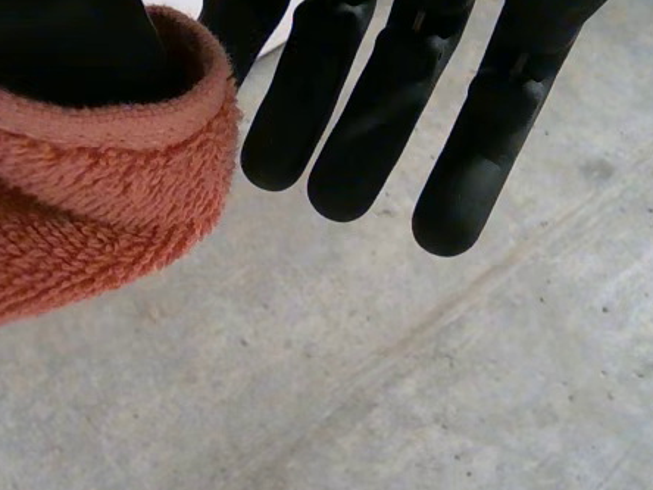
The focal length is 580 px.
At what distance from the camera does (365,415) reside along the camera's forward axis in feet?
2.40

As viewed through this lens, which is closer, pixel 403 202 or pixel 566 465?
pixel 566 465

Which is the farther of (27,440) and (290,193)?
(290,193)

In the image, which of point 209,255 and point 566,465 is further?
point 209,255

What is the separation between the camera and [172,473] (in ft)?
2.33

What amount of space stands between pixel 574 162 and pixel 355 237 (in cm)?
34.4

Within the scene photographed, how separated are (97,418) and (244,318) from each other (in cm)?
23.7

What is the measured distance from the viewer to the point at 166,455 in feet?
2.37

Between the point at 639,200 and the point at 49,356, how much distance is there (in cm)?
86.4

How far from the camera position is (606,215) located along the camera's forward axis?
2.772ft

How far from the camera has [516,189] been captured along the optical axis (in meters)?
0.88

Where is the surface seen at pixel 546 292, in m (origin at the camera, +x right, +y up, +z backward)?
(0.287, -0.062, -0.795)

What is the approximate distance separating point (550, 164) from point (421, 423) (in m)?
0.44

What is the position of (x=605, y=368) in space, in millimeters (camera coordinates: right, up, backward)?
(337, -150, -741)

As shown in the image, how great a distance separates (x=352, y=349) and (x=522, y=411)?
0.22 meters

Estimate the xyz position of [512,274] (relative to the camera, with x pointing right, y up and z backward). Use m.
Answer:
(0.249, -0.039, -0.810)

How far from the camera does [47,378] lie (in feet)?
2.56

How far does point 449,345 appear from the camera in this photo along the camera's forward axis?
76.8 cm

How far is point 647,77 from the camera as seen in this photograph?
0.96 metres

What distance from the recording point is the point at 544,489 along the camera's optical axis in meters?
0.68

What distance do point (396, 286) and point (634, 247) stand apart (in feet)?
1.05
